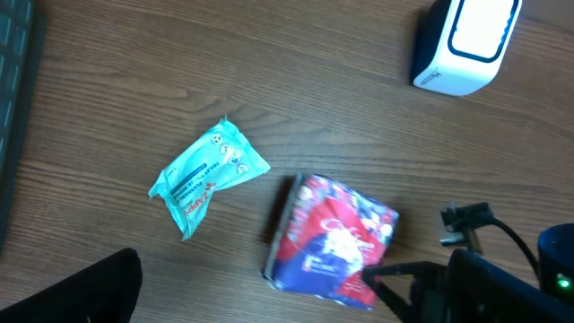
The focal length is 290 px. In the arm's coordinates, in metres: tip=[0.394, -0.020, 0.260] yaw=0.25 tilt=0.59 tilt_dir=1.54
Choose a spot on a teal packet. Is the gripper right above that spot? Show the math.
Teal packet: pixel (220, 161)
Going straight down, the gripper lands at: (246, 211)
Error right in the picture ~ -0.033 m
Error up in the picture ~ 0.057 m
Picture right, in the arm's axes = (cos(yaw), sin(yaw)) = (cos(0.25), sin(0.25)) = (0.969, 0.247)
Picture up, in the arm's axes = (-sin(yaw), cos(yaw)) = (-0.247, 0.969)
Move = error right * picture right + error up * picture up = -0.033 * (0.969, 0.247) + 0.057 * (-0.247, 0.969) = (-0.046, 0.047) m
Target = tip + move = (0.394, -0.020) + (-0.046, 0.047) = (0.348, 0.027) m
Length of the move = sqrt((-0.046)**2 + 0.047**2) = 0.066 m
Lined up (within 0.02 m)? 0.066 >= 0.02, so no
